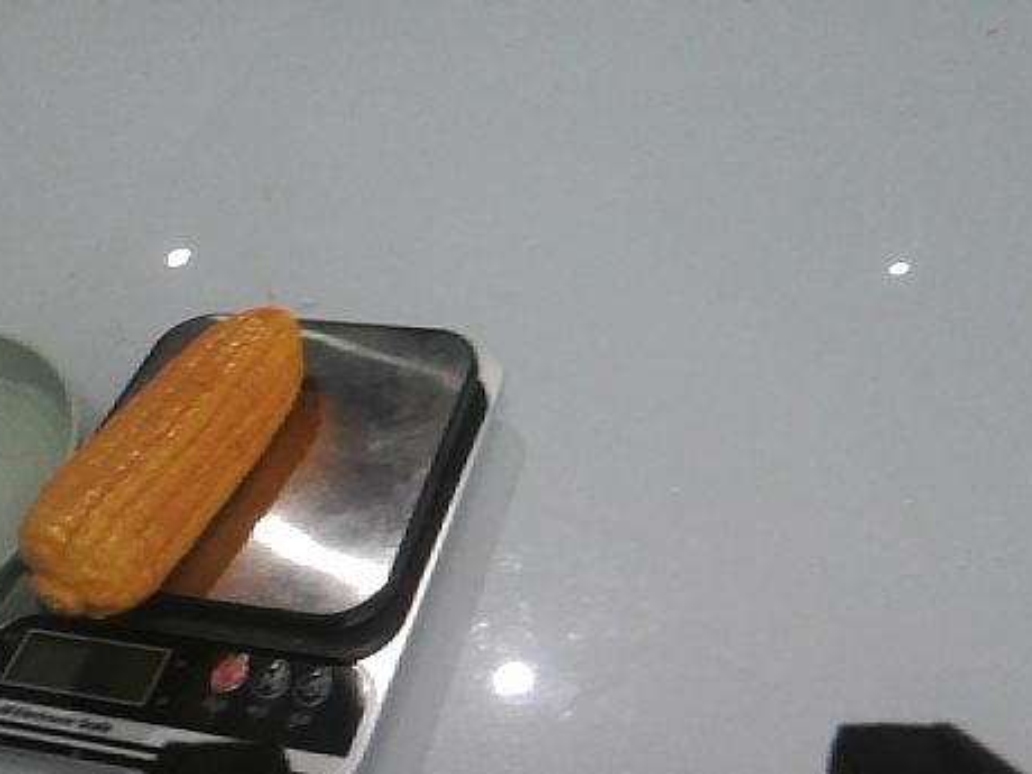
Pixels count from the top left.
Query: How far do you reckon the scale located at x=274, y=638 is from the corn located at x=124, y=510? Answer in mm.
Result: 62 millimeters
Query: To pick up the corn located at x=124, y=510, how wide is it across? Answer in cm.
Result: 4.6 centimeters
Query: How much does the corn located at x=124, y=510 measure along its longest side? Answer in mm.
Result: 132 millimeters
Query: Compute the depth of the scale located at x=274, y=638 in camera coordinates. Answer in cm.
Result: 36.0 centimeters
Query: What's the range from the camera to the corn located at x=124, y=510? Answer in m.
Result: 0.341 meters
